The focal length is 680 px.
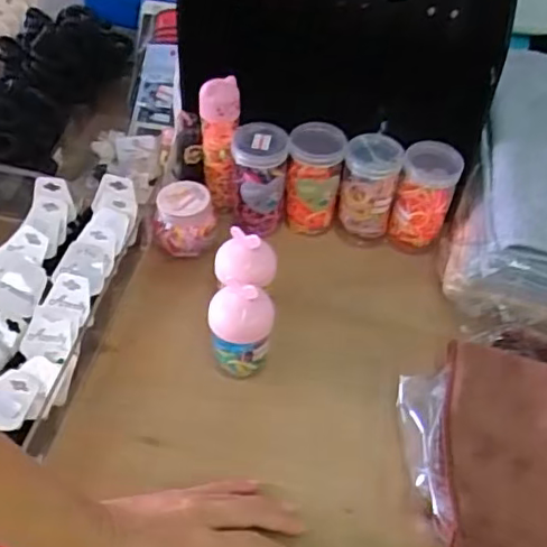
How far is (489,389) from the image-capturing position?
55.0cm

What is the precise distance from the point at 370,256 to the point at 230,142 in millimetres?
187

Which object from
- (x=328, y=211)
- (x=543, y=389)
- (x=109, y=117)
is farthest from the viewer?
(x=109, y=117)

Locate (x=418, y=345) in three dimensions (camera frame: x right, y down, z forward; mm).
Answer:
(133, 66, 626)

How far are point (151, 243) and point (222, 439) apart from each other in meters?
0.229

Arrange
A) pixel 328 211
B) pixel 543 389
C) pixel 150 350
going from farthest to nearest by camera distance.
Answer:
pixel 328 211, pixel 150 350, pixel 543 389

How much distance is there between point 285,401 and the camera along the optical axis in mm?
580

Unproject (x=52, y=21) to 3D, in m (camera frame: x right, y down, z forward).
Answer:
(-0.266, -0.302, 0.808)

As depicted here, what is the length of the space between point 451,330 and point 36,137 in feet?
1.490

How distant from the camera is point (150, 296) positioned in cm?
66.3

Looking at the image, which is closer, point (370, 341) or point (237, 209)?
point (370, 341)

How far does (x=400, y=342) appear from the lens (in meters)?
0.630

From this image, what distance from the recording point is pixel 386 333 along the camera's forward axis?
25.12 inches

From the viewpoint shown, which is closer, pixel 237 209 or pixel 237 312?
pixel 237 312

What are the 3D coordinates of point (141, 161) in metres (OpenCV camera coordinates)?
(-0.144, -0.122, 0.742)

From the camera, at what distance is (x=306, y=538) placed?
502mm

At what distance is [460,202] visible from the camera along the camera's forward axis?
0.706m

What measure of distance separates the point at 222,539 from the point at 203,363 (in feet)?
0.565

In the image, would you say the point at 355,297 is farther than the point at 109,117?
No

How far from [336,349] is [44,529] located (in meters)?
0.301

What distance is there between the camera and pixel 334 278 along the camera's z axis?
2.224ft

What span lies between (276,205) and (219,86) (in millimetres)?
130

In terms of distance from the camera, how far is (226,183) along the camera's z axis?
71.4 cm
